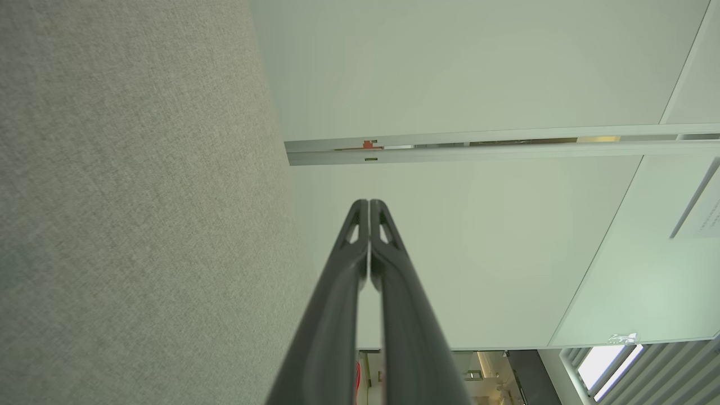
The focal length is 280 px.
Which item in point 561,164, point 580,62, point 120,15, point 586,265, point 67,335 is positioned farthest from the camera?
point 586,265

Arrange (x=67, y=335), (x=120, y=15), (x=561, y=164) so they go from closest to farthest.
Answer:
(x=67, y=335) < (x=120, y=15) < (x=561, y=164)

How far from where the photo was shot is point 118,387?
0.144m

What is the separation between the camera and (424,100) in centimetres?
59.8

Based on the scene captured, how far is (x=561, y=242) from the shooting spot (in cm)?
78.9

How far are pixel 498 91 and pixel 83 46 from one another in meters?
0.637

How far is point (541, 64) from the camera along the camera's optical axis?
0.554 metres

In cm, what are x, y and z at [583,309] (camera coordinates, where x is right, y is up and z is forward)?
(77.9, -41.2, 93.1)

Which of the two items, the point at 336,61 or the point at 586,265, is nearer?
the point at 336,61

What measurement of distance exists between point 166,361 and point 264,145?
0.780 feet

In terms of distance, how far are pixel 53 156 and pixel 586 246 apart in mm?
1083

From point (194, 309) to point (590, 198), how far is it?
2.956 feet

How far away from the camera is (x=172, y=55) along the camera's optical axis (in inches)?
7.48

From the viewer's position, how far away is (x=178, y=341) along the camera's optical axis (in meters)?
0.187

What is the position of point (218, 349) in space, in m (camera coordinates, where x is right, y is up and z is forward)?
(-0.121, -0.135, 0.229)

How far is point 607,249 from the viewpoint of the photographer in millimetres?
805

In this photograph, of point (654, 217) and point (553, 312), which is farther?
point (553, 312)

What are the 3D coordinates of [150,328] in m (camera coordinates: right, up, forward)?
(-0.131, -0.086, 0.165)

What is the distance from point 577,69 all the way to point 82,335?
801 millimetres

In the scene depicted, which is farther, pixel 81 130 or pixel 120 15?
pixel 120 15

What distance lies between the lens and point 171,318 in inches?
7.15

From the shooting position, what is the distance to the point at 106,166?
14.2 centimetres

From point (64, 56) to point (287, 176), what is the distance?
1.000 feet
